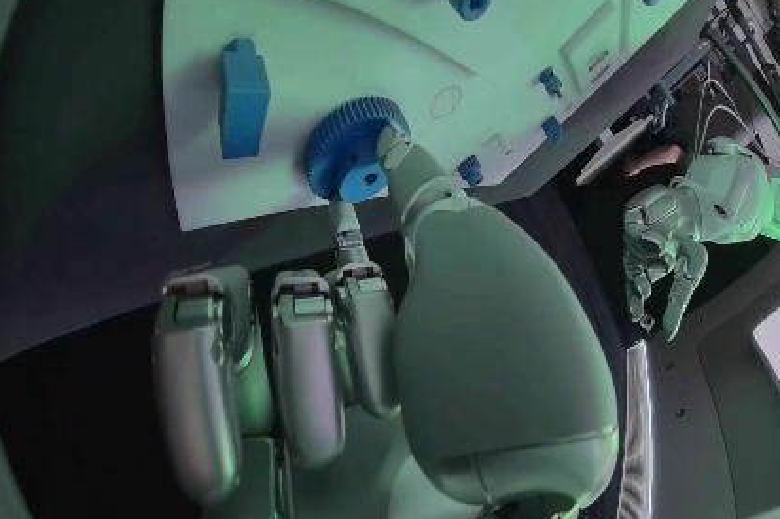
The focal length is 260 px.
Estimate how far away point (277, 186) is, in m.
0.127
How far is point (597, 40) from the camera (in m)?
0.146
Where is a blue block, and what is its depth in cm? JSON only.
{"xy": [245, 99], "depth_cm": 5.4}
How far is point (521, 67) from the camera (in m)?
0.152
